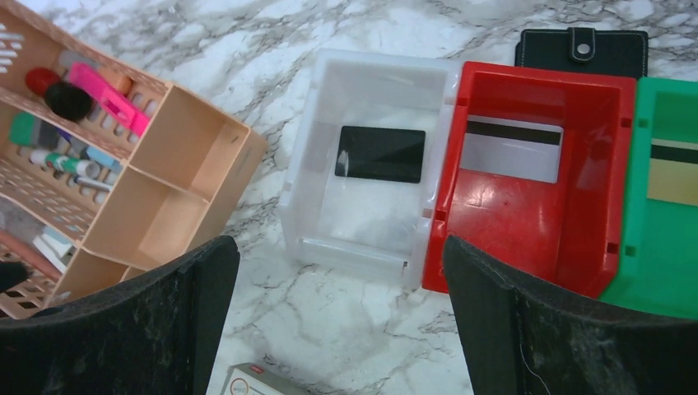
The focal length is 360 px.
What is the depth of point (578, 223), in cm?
28.0
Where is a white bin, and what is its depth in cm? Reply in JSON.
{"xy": [355, 220], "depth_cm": 35.0}
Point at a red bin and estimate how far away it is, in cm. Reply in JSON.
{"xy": [542, 224], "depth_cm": 31.4}
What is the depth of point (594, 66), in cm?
31.1
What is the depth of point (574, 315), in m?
0.066
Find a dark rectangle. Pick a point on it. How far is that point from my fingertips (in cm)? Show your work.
Where the fingertips would meet: at (338, 245), depth ≈ 14.9 cm
Dark rectangle: at (379, 152), depth ≈ 35.6 cm
Forward = object depth − fingertip depth = 35.6 − 14.9 = 20.7 cm
Right of the fingertips ≈ 3.3 cm
Down from the fingertips ≈ -6.6 cm
Distance = √(forward² + right² + down²) = √(20.7² + 3.3² + (-6.6)²) = 22.0 cm
